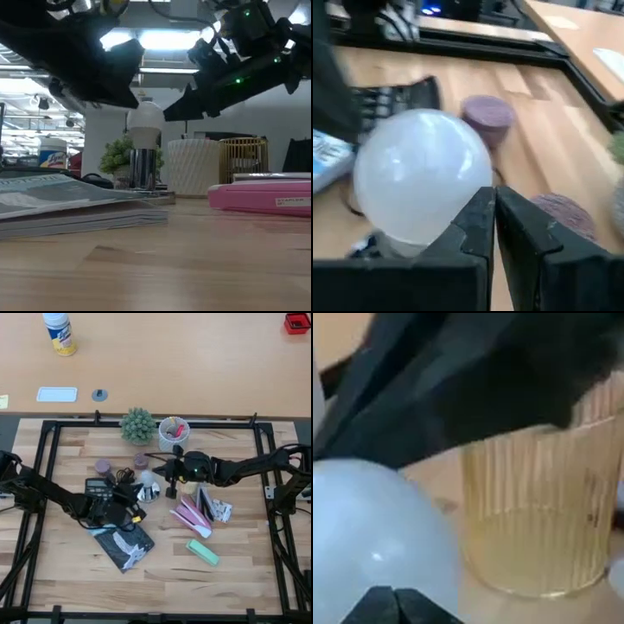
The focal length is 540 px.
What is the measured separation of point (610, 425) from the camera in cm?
26.0

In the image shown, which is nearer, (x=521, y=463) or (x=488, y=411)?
(x=488, y=411)

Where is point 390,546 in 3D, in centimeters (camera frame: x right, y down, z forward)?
(-1.8, 1.8, 12.5)

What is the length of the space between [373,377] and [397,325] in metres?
0.02

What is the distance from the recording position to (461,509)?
0.37m

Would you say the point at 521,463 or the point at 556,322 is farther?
the point at 521,463

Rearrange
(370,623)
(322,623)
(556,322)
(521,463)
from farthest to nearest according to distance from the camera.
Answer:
(521,463)
(556,322)
(322,623)
(370,623)

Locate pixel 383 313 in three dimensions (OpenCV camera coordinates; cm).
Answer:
(-2.7, -4.8, 17.0)

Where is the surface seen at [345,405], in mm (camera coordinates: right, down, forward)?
(-36, -19, 158)

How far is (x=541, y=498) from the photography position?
27.2 centimetres

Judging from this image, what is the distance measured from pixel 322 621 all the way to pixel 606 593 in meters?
0.22

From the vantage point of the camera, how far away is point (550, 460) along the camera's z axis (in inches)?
10.28

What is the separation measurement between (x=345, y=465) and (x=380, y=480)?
0.01 metres

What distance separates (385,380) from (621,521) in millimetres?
229

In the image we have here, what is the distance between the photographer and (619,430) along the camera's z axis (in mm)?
268

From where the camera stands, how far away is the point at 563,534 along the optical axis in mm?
284

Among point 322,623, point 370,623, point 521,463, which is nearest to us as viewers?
point 370,623

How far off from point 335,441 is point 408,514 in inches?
1.52

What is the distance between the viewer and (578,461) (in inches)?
10.37

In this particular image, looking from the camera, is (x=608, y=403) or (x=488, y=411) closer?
(x=488, y=411)

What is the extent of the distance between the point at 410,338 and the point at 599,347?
52mm

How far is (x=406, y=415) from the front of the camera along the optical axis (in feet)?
0.50

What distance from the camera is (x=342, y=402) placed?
160 millimetres
